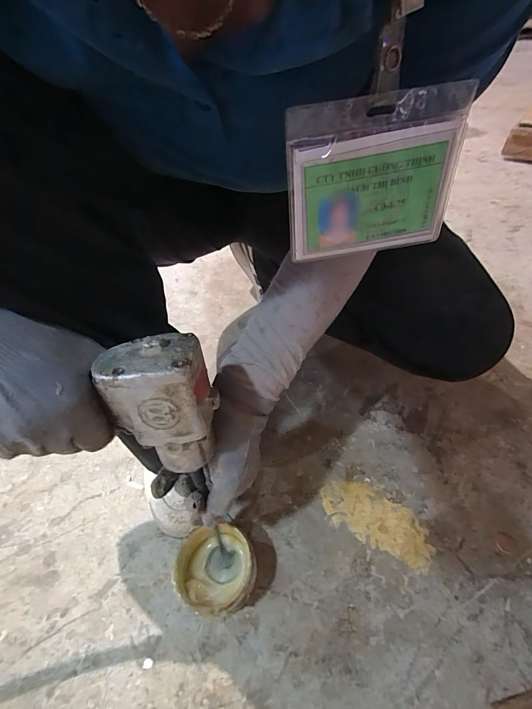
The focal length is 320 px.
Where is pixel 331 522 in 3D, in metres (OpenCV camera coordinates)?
(0.080, 0.205, 0.391)

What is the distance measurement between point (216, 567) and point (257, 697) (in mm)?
112

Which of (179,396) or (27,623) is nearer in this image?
(179,396)

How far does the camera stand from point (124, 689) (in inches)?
12.15

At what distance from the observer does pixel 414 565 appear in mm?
358

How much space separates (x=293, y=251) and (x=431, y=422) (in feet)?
1.255

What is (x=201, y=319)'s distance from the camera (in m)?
0.652

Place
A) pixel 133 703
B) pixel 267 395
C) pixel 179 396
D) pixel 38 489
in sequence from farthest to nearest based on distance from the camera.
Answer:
pixel 38 489, pixel 133 703, pixel 267 395, pixel 179 396

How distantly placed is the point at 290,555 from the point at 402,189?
1.253 ft

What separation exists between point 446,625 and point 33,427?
16.40 inches

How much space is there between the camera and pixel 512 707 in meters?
0.281

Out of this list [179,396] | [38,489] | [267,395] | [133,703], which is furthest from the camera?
[38,489]

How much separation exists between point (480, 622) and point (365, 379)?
315 millimetres

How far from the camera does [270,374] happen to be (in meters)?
0.275

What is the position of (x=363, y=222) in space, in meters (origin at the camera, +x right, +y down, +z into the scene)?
(0.062, -0.084, 0.202)

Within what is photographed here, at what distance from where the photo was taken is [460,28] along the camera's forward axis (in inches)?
6.35

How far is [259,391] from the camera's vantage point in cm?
27.3

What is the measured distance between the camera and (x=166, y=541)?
0.388 meters

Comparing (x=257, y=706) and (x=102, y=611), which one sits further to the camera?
(x=102, y=611)

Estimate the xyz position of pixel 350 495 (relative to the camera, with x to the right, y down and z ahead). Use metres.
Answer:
(0.108, 0.181, 0.410)

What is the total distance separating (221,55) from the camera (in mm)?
166

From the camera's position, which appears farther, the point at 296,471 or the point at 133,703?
the point at 296,471

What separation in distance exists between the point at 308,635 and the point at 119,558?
0.747ft
